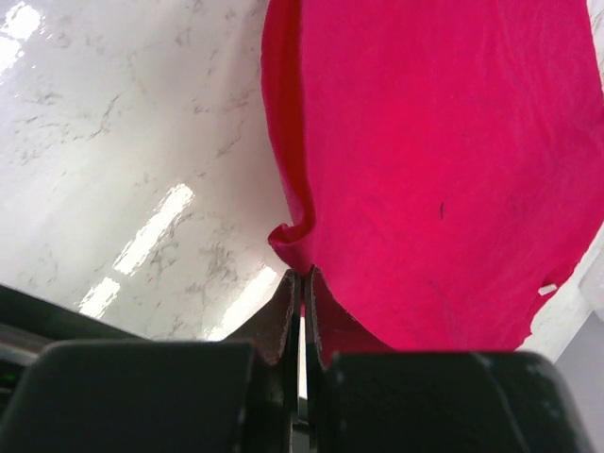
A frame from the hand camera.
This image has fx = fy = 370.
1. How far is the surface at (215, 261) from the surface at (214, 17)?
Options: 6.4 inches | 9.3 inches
6.4 inches
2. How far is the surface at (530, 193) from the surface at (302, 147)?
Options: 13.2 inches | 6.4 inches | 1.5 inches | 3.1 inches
13.2 inches
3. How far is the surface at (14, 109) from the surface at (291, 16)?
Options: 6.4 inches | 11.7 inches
6.4 inches
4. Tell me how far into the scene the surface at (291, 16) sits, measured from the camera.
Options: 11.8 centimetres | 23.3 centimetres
23.3 centimetres
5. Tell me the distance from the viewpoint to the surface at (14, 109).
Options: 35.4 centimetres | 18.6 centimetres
18.6 centimetres
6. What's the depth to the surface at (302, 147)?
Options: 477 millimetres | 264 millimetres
264 millimetres
